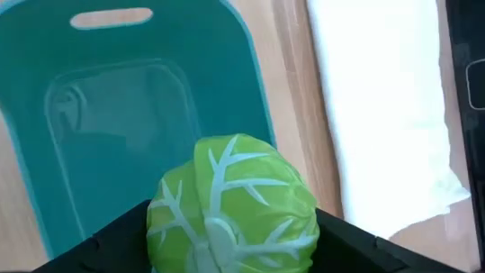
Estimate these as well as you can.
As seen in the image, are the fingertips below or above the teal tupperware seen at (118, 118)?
Below.
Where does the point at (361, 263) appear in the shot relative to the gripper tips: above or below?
Below.
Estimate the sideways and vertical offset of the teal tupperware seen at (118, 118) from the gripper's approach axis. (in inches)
Left 2.2 in, up 1.0 in.
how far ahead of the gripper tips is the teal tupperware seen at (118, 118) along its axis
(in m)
0.063 m.
